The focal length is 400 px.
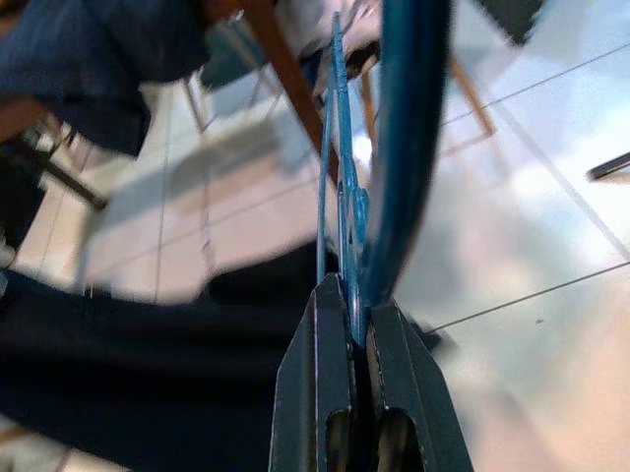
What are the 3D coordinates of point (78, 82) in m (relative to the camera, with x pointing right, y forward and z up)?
(-0.365, 0.604, 0.226)

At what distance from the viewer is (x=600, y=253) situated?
0.829 m

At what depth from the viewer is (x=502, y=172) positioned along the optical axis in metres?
1.040

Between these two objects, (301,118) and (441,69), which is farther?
(301,118)

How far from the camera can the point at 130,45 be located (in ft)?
1.987

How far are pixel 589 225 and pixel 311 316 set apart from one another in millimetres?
987

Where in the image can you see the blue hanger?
(346, 197)

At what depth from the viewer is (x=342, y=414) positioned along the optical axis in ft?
0.210

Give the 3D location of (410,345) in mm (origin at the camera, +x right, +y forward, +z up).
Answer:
(18, 76, -22)

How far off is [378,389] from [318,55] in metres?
0.767

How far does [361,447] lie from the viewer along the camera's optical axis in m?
0.069

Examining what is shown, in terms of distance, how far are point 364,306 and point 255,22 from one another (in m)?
0.575

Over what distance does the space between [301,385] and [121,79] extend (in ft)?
2.266

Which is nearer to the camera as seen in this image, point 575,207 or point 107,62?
point 107,62

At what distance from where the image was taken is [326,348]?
7.3 cm

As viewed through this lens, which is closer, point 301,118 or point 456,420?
point 456,420

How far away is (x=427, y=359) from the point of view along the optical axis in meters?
0.074

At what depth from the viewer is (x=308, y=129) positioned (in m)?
0.697
